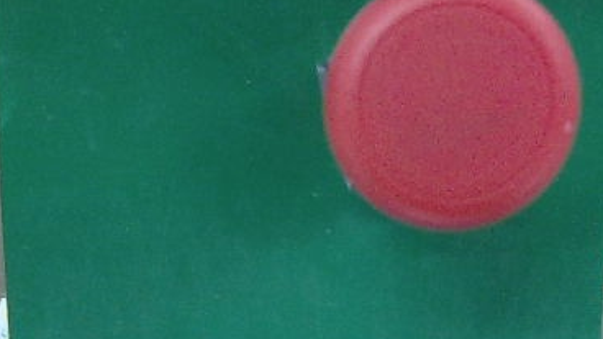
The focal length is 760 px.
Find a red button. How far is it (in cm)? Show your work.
Pixel: (454, 100)
Endpoints: (323, 100), (580, 100)
Size in pixels = 580 - 323 = 257 px
Real size ~ 5.6 cm
Depth = focal length * real size / size in pixels = 760 * 5.6 / 257 = 16.6 cm
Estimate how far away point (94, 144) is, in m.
0.18
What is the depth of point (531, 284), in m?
0.19
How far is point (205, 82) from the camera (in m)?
0.18
